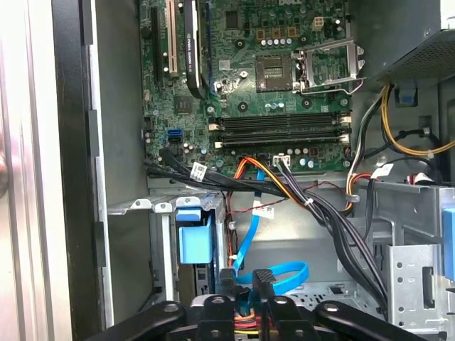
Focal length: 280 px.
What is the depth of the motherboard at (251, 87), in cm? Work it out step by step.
Real span ≈ 23.9 cm
Edges: (143, 87), (348, 87)
Apparent span = 348 − 143 = 205 px
Distance from the camera = focal length × real span / apparent span = 280 × 23.9 / 205 = 32.6 cm
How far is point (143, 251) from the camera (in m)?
0.326
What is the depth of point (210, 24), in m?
0.333
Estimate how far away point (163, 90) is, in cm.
33.9
